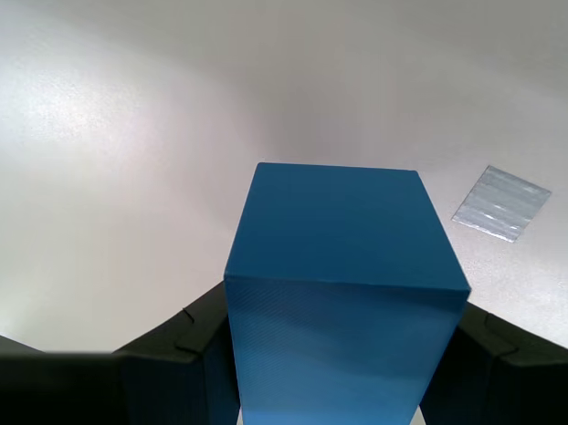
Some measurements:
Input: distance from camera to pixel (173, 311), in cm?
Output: 18.5 cm
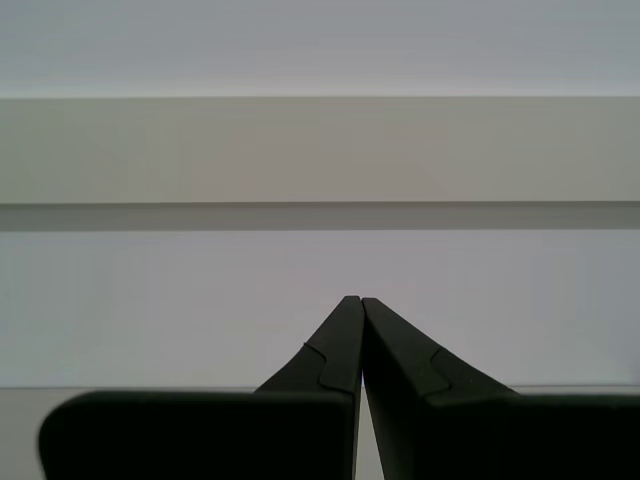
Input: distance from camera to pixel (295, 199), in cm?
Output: 40.7 cm
